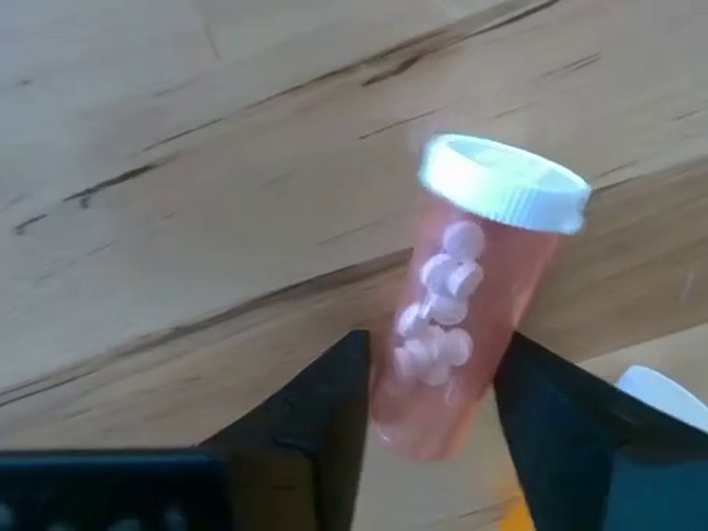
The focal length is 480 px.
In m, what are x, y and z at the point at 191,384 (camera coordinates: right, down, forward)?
(-0.037, 0.027, 0.113)

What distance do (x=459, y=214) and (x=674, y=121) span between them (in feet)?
0.172

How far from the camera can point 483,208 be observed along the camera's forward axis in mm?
78

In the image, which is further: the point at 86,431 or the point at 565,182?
the point at 86,431

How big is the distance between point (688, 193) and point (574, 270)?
0.097ft

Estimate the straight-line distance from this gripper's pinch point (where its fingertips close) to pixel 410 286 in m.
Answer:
0.023

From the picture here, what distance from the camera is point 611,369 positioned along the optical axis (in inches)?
4.71

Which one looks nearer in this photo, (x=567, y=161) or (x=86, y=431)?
(x=567, y=161)

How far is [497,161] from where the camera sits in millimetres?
84

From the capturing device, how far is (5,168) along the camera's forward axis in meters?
0.090

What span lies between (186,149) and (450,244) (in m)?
0.051

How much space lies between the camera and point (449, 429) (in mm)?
97

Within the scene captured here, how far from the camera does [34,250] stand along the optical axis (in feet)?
0.317

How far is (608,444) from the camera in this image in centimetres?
5.9

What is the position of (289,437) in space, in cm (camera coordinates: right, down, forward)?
(-0.8, 2.2, 6.1)

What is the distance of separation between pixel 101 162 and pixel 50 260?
0.023m

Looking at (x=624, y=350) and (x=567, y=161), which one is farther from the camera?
(x=624, y=350)

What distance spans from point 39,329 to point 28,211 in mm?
26

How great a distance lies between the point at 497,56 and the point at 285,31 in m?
0.038

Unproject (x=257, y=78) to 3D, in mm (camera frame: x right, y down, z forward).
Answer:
(-17, -33, 85)

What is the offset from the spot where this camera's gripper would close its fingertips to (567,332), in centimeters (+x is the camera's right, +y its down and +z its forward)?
(3.3, -0.2, 0.6)

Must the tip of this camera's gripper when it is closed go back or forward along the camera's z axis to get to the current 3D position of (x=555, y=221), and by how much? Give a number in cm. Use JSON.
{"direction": "back", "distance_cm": 2.8}

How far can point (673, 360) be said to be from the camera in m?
0.120

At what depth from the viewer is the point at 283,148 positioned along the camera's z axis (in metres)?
0.091

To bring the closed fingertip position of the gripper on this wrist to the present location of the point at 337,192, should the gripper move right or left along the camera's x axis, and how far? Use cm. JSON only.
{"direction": "left", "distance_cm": 2.3}
